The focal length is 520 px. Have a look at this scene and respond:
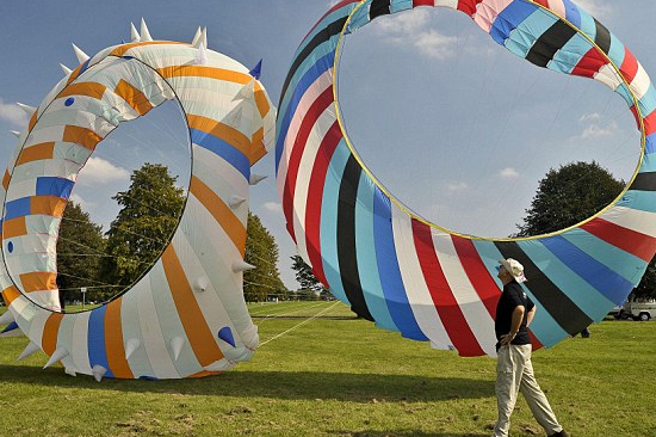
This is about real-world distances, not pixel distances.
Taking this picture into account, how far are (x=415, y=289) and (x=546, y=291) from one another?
162cm

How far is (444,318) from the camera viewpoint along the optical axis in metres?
6.30

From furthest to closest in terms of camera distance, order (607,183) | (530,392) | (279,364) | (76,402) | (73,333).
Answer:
1. (607,183)
2. (279,364)
3. (73,333)
4. (76,402)
5. (530,392)

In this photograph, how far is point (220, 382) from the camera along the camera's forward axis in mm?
7650

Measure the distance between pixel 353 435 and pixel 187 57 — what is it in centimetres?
621

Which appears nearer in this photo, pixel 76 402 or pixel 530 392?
pixel 530 392

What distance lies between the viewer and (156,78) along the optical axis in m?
8.54

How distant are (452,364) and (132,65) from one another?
7656 millimetres

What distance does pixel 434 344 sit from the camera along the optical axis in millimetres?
6326

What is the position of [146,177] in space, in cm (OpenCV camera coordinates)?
(-520, -118, 1490)

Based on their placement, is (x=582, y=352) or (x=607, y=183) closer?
(x=582, y=352)

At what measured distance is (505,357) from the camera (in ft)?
16.1

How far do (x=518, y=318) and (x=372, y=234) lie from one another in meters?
2.08

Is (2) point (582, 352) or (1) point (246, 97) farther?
(2) point (582, 352)

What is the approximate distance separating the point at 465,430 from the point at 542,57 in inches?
219

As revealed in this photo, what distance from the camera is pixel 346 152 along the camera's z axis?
6367 mm

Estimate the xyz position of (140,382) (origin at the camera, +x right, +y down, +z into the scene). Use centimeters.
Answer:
(-277, 242, 773)

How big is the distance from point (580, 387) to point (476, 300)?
244cm

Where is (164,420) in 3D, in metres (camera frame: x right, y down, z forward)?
(-1.75, 2.16, 5.61)

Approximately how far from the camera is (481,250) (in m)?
6.28

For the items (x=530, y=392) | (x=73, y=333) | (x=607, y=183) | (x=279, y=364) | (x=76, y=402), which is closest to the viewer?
(x=530, y=392)

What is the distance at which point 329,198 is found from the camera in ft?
21.1

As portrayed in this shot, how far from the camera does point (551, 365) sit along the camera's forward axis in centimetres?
919
